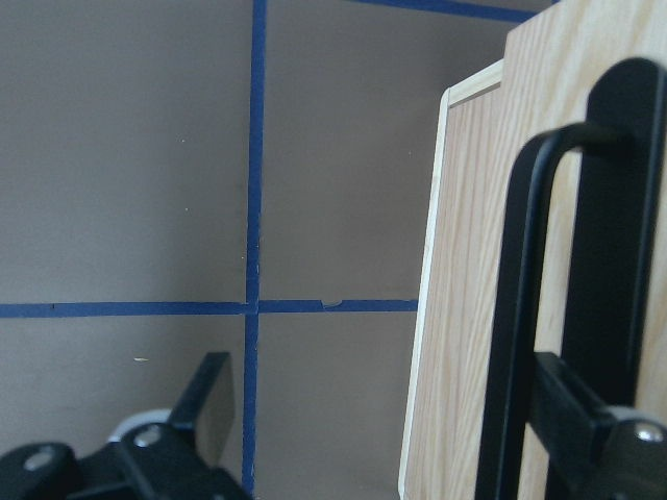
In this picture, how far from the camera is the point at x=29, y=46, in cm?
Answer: 32.5 centimetres
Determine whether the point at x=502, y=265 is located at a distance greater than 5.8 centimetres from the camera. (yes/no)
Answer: yes
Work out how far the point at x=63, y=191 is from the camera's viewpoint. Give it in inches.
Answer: 13.3 inches
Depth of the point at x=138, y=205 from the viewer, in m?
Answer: 0.349 metres
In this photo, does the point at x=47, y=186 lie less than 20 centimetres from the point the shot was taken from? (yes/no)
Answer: no
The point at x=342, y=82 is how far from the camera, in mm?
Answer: 368 millimetres
